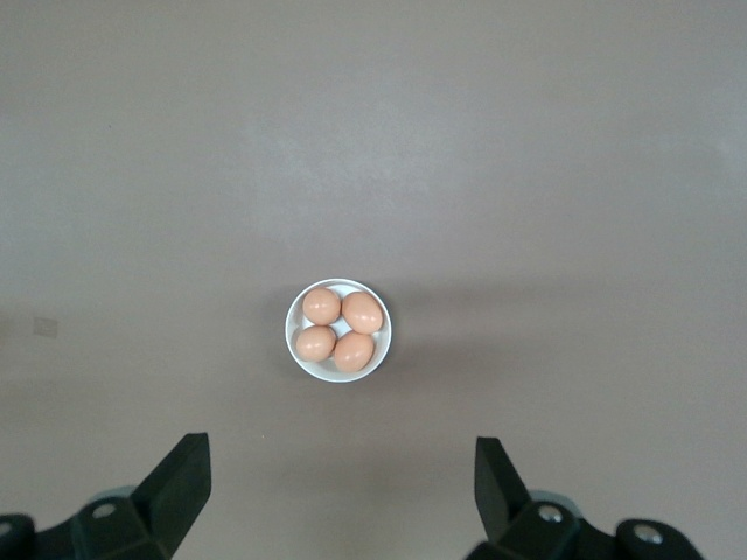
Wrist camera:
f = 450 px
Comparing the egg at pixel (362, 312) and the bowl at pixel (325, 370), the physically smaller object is the egg.
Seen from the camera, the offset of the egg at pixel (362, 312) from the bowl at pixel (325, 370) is 44mm right, 69mm up and 18mm back.
